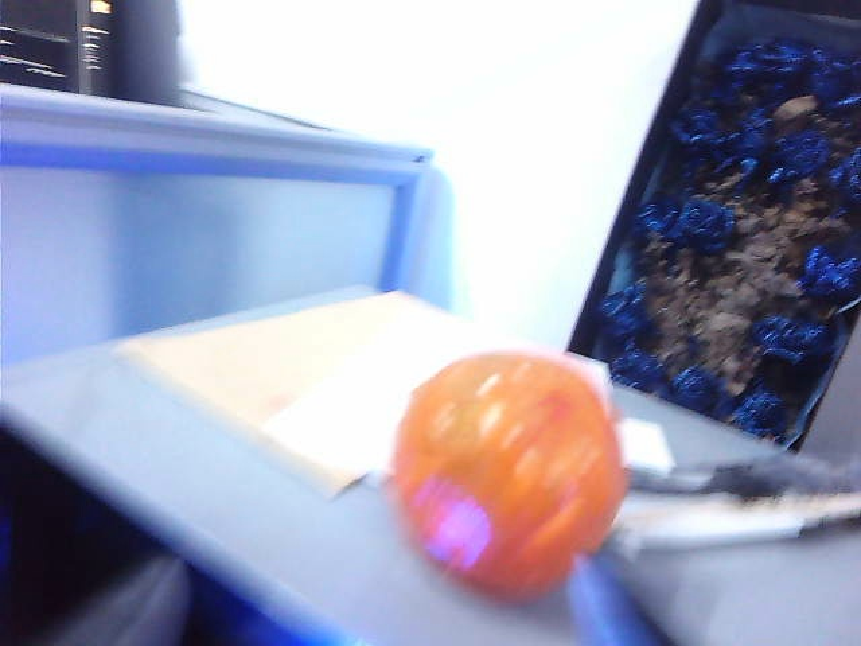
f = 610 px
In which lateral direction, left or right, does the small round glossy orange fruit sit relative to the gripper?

Right

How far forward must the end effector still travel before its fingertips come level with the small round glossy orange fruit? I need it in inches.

Approximately 3 in

